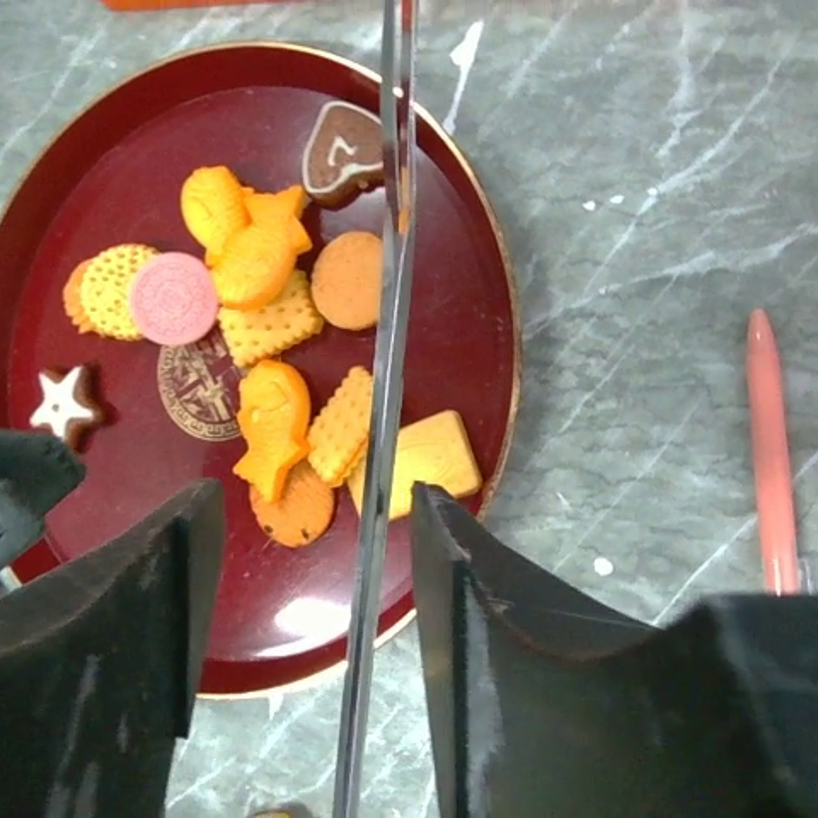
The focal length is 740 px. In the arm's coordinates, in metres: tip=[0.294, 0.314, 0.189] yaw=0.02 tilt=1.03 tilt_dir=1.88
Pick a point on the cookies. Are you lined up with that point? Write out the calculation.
Cookies: pixel (292, 377)
Spot straight below the gripper: (514, 485)
Error right in the picture ~ -0.093 m
Error up in the picture ~ 0.048 m
Picture right, in the arm's axes = (cos(yaw), sin(yaw)) = (cos(0.02), sin(0.02)) = (1.000, 0.020)
Picture up, in the arm's axes = (-sin(yaw), cos(yaw)) = (-0.020, 1.000)
Move = error right * picture right + error up * picture up = -0.093 * (1.000, 0.020) + 0.048 * (-0.020, 1.000) = (-0.094, 0.046) m
Goal = tip + move = (0.294, 0.314) + (-0.094, 0.046) = (0.200, 0.360) m
Length of the move = sqrt((-0.094)**2 + 0.046**2) = 0.105 m
Lined up (within 0.02 m)? 0.105 >= 0.02, so no
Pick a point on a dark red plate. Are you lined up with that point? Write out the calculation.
Dark red plate: pixel (123, 486)
Spot straight below the gripper: (514, 485)
Error right in the picture ~ -0.200 m
Error up in the picture ~ -0.002 m
Picture right, in the arm's axes = (cos(yaw), sin(yaw)) = (cos(0.02), sin(0.02)) = (1.000, 0.020)
Picture up, in the arm's axes = (-sin(yaw), cos(yaw)) = (-0.020, 1.000)
Move = error right * picture right + error up * picture up = -0.200 * (1.000, 0.020) + (-0.002) * (-0.020, 1.000) = (-0.200, -0.006) m
Goal = tip + move = (0.294, 0.314) + (-0.200, -0.006) = (0.094, 0.308) m
Length of the move = sqrt((-0.200)**2 + (-0.006)**2) = 0.200 m
Lined up (within 0.02 m)? 0.200 >= 0.02, so no
